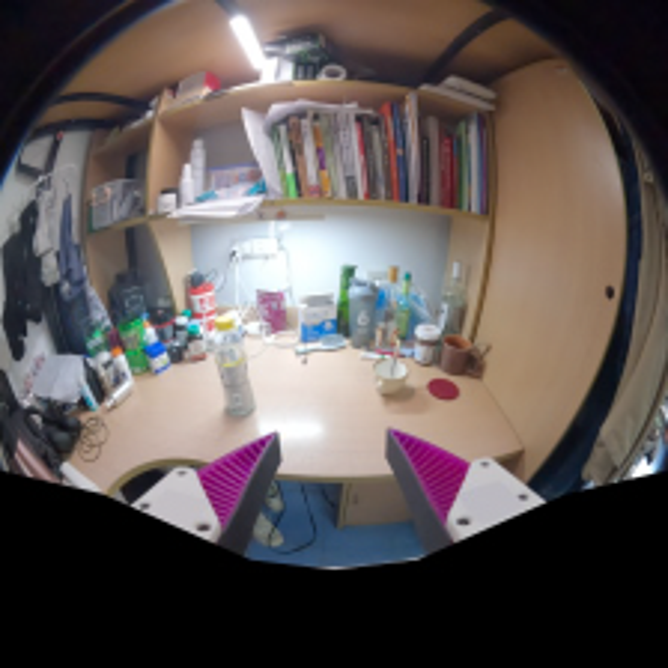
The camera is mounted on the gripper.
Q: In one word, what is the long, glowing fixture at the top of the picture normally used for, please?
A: Lighting
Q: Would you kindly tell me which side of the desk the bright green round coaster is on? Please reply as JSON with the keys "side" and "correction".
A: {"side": "right", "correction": "The round coaster is red, not bright green."}
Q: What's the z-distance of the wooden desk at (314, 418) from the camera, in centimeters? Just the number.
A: 58.0
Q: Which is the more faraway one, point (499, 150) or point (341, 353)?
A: point (341, 353)
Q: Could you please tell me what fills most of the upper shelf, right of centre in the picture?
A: It is a row of books standing upright.
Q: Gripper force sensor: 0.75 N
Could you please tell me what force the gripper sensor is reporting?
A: 0.75 N
